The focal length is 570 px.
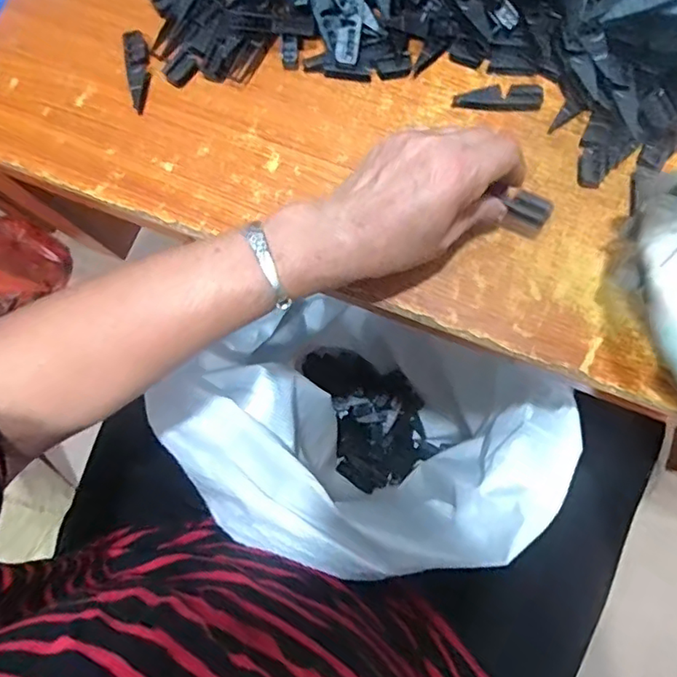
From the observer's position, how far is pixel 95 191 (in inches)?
16.40

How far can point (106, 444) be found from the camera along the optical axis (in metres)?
0.53

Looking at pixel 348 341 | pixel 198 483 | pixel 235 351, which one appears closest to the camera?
pixel 198 483

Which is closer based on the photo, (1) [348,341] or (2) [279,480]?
(2) [279,480]

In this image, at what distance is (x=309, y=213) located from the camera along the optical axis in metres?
0.32

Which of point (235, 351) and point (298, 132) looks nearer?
point (298, 132)

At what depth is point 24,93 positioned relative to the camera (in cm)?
43.3

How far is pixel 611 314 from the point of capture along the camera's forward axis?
38.4cm

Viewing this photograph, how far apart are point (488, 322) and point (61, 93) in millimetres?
364

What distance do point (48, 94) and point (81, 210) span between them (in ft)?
2.21

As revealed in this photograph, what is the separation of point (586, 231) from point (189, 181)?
0.29 m

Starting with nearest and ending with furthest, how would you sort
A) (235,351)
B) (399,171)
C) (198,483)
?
(399,171)
(198,483)
(235,351)

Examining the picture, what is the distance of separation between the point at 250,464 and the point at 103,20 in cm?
37.2

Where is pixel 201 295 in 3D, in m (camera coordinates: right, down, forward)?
(-0.074, -0.024, 0.312)

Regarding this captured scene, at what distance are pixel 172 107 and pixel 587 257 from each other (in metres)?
0.33

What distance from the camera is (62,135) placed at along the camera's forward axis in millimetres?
425

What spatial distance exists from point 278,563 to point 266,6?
40.8 centimetres

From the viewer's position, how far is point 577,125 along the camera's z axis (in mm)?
413

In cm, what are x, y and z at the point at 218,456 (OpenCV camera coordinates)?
(-9.0, 8.7, 44.4)

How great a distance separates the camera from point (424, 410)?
926 mm

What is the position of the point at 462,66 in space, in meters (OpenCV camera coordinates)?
(0.096, -0.209, 0.422)

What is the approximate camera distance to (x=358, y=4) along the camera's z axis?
40.4cm

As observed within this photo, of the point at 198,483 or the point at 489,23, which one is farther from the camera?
the point at 198,483
